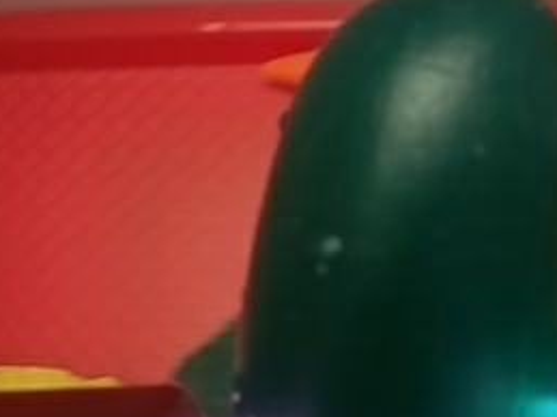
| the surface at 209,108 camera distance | 28.9 cm |
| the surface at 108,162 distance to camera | 29.1 cm |
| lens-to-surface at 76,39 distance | 29.1 cm |
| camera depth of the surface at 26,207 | 29.2 cm |
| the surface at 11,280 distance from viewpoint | 28.8 cm |
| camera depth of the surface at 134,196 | 28.7 cm |
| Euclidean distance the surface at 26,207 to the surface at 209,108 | 8.2 cm |
